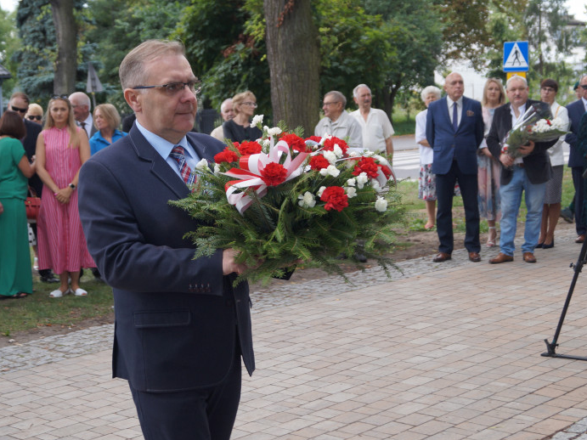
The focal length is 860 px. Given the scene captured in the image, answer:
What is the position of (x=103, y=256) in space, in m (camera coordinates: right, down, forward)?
(-0.65, 0.13, 2.88)

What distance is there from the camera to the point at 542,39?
189 ft

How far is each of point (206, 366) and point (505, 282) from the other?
728 centimetres

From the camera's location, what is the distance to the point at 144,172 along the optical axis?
118 inches

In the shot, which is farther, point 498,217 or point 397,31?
point 397,31

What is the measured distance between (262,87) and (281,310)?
6.90 meters

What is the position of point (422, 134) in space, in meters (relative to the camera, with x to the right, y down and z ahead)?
(2.02, -1.34, 13.56)

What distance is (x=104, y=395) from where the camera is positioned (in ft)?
19.9

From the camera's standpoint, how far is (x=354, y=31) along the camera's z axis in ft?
46.8

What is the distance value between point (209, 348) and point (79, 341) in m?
5.05

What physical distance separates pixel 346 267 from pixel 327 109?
2.08 metres

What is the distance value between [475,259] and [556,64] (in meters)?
50.3

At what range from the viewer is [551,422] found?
209 inches

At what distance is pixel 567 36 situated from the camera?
57.8m

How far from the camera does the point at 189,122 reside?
10.1ft

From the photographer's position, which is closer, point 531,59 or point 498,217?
point 498,217

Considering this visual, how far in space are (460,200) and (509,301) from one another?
8.29 m

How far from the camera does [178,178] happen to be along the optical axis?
3085 mm

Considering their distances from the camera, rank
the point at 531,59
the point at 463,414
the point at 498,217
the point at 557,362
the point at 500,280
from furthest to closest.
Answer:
the point at 531,59, the point at 498,217, the point at 500,280, the point at 557,362, the point at 463,414

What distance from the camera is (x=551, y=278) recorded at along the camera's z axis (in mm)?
9889

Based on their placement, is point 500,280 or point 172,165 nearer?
point 172,165

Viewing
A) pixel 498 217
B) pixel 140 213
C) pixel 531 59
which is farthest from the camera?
pixel 531 59

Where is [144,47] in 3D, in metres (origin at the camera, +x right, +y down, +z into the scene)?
(-0.54, -0.63, 3.09)
